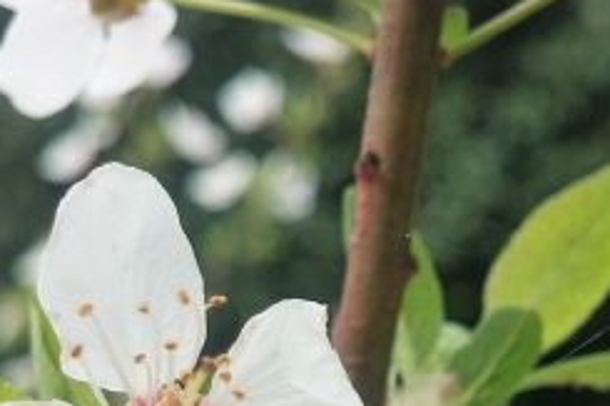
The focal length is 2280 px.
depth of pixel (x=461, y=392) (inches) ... 5.5
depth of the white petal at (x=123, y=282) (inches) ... 4.9
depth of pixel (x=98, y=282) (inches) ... 4.9
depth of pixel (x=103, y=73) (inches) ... 6.2
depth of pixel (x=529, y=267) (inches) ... 6.1
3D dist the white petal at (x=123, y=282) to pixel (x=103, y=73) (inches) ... 1.4
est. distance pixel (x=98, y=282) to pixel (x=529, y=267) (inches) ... 1.6
